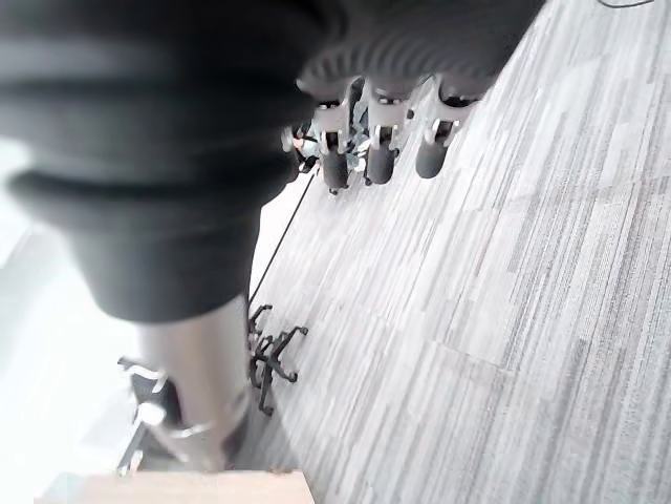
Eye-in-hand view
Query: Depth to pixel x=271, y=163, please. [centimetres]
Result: 7.0 cm
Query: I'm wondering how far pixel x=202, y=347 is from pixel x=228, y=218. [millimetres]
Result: 42 mm
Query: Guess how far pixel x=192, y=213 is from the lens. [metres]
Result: 0.067 m
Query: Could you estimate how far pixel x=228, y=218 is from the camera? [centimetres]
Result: 7.2 cm
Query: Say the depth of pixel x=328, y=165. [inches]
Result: 6.1 in
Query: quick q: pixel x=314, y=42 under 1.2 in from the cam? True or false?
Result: False
